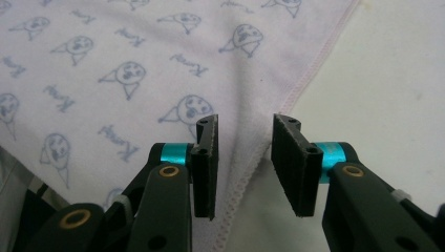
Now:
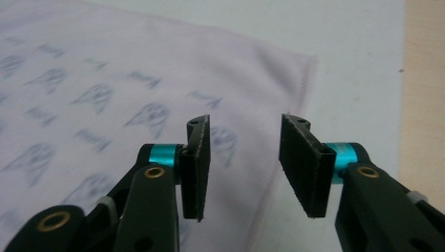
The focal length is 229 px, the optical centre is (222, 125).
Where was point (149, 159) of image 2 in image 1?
on the gripper
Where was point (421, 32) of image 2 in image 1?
out of view
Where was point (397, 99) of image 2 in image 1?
out of view
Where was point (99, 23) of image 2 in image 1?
out of view
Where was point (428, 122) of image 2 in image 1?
out of view
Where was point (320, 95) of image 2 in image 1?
out of view
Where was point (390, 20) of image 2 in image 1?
out of view
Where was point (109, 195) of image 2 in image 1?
on the gripper
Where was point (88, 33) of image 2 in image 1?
out of view
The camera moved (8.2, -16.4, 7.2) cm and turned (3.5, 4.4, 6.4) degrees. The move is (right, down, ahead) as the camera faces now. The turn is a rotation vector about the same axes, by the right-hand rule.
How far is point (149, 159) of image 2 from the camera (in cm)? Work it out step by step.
Same point in image 1: it moves with the camera, so can't triangulate
Estimated depth ≈ 7.8 cm
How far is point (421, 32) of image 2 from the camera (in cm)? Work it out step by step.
Same point in image 1: out of view, so can't triangulate
Estimated depth ≈ 22.7 cm
